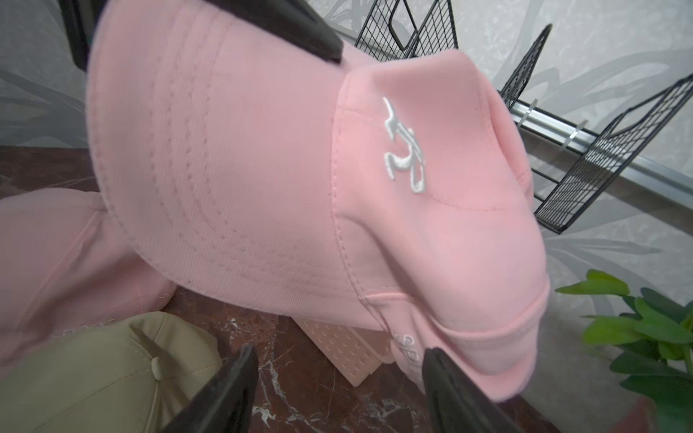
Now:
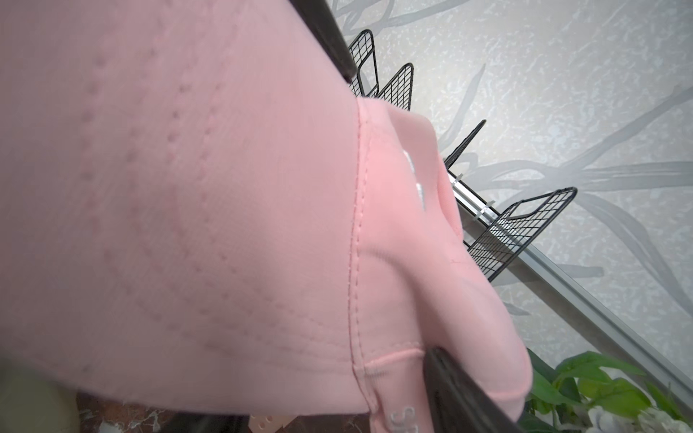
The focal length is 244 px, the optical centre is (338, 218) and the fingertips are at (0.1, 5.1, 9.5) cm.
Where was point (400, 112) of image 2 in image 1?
[405, 68]
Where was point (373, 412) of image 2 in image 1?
[386, 332]
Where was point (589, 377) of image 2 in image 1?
out of view
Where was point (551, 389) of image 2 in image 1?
[678, 329]
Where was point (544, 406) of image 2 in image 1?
[669, 348]
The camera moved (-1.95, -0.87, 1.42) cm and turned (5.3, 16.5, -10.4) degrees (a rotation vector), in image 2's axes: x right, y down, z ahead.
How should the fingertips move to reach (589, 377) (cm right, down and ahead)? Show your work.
In image 1: out of view, so can't triangulate
Depth ~ 21.2 cm
Right of the camera ~ 21.9 cm
Down from the camera ~ 13.0 cm
From the fingertips = (right, down, depth) - fingertips = (21.9, 13.0, 21.2) - (0.1, 5.1, 9.5) = (21.8, 7.9, 11.7) cm
Is that point where the fingertips would close? no
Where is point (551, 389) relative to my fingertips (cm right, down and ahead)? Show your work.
In image 1: (678, 329)
Lens distortion: small
Without the rotation = (678, 329) rotated by (-5.3, -16.5, 10.4) degrees = (518, 366)
Disparity in x = 518 - 551 = -33 px
Pixels from centre = 518 - 338 = 180 px
Depth = (focal length * move right - pixels from centre * move ahead) / disparity = (244 * (-1.95) - 180 * 1.42) / (-33) = (-475.8 - 255.6) / (-33) = -731.4 / (-33) = 22.2 cm
Right of the camera ~ 19.5 cm
Down from the camera ~ 14.6 cm
From the fingertips = (right, down, depth) - fingertips = (19.5, 14.6, 22.2) - (0.1, 5.1, 9.5) = (19.4, 9.5, 12.7) cm
Is that point where the fingertips would close? no
